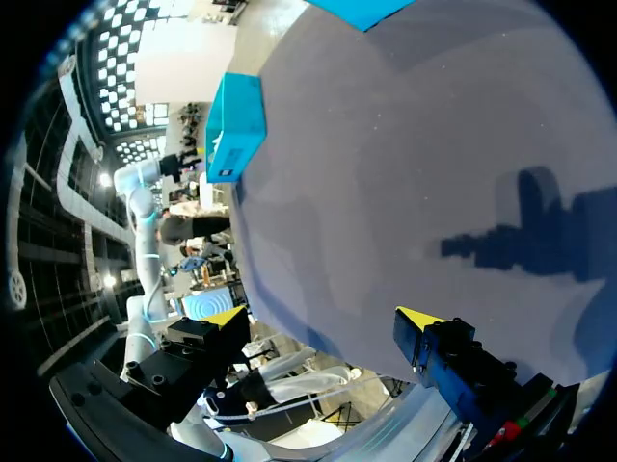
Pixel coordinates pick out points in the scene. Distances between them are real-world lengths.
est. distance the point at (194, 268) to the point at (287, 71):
3.653 m
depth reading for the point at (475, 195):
0.183 m
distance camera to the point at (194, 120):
5.544 m
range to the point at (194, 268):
3.130 m
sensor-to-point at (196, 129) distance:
5.765 m
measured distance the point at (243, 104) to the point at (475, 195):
0.640 m
